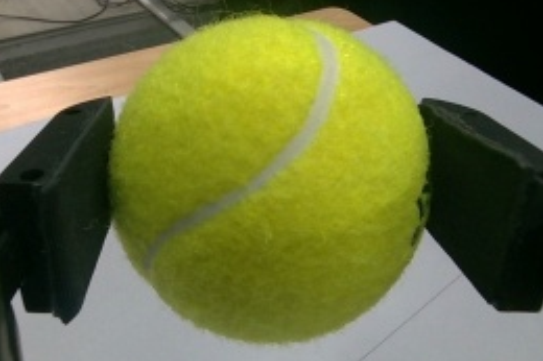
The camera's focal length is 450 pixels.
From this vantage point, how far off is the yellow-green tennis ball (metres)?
0.079 metres.
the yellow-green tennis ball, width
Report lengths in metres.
0.063 metres.
